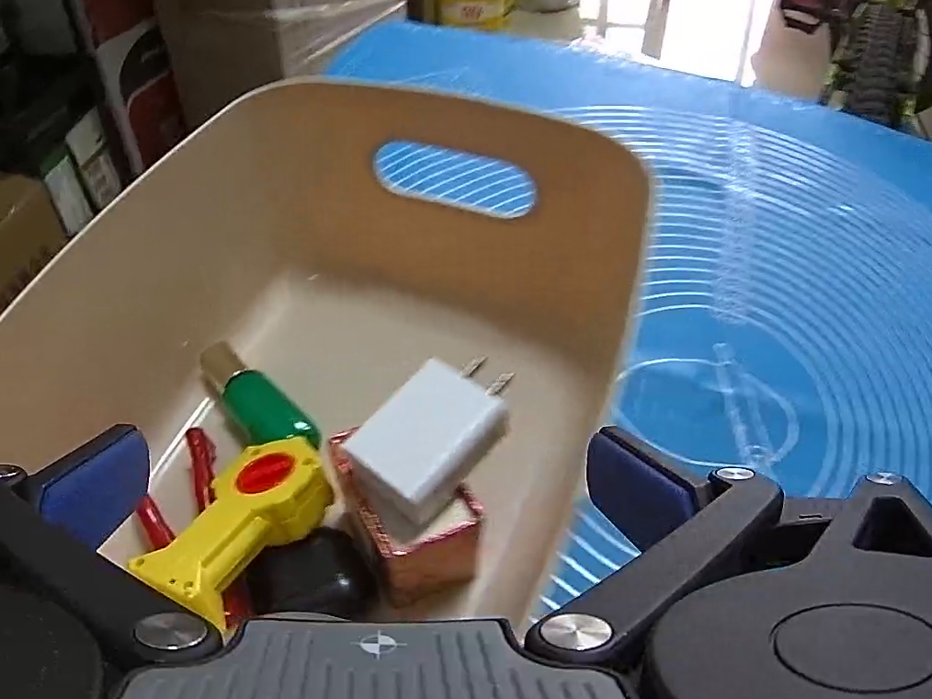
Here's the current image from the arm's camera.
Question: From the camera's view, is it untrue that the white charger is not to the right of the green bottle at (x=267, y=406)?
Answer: Yes.

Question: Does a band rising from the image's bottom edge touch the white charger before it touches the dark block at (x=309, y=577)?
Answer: No.

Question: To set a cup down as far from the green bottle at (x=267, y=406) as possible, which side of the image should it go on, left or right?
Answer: Right.

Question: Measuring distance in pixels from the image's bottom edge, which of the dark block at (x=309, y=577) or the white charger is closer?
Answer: The dark block.

